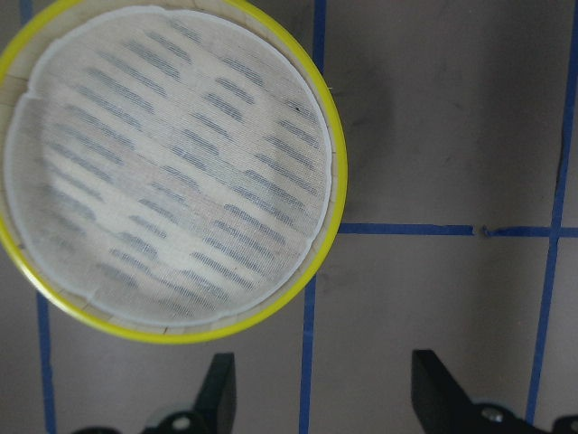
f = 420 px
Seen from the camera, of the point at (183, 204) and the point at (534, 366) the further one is the point at (534, 366).
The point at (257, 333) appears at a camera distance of 0.397 meters.
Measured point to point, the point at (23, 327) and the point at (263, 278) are 0.246 meters apart.
